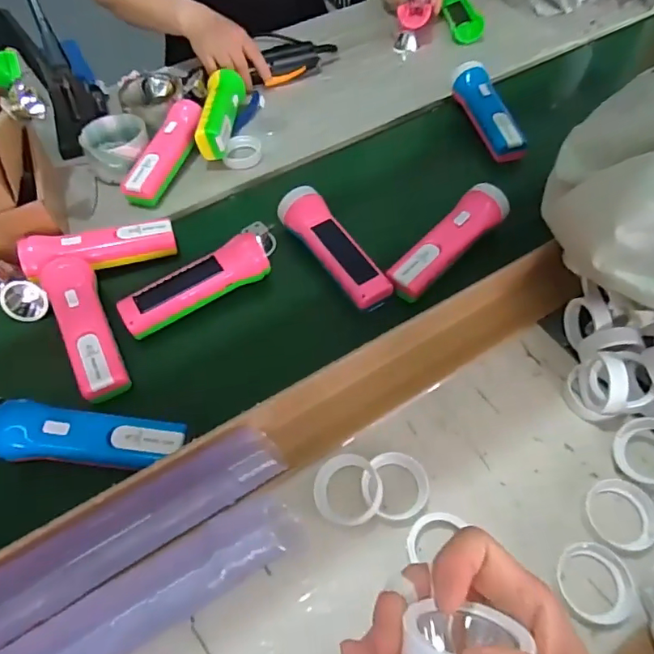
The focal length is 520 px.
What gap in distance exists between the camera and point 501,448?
1.468ft

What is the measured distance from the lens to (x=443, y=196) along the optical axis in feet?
2.340

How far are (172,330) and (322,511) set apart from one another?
0.251 metres

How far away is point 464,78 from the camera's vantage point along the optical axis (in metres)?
0.727

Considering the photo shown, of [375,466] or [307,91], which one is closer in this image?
[375,466]

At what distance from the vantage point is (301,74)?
2.649ft

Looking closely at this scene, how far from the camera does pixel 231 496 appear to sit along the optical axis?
400mm

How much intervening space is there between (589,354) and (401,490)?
8.48 inches

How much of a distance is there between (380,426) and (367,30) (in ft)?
2.490

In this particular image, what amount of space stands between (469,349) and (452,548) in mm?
298

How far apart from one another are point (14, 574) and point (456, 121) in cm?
72.8

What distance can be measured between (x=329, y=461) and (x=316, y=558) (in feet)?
0.241

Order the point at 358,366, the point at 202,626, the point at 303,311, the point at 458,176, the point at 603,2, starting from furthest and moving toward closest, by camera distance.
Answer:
the point at 603,2
the point at 458,176
the point at 303,311
the point at 358,366
the point at 202,626

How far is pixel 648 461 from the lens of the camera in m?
0.440

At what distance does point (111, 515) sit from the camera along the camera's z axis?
377mm

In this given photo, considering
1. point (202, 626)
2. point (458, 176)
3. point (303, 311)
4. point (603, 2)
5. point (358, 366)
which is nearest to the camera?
point (202, 626)

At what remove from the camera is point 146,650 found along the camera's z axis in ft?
1.197

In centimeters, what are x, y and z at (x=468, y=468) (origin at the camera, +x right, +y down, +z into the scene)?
(12.0, 12.0, 44.0)

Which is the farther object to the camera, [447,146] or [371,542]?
[447,146]

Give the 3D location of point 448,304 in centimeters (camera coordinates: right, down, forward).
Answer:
(11.5, -2.1, 49.2)

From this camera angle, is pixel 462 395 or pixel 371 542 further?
pixel 462 395

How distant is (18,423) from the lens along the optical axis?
422mm

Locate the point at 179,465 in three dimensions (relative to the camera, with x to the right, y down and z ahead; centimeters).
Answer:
(-11.3, 10.6, 39.5)
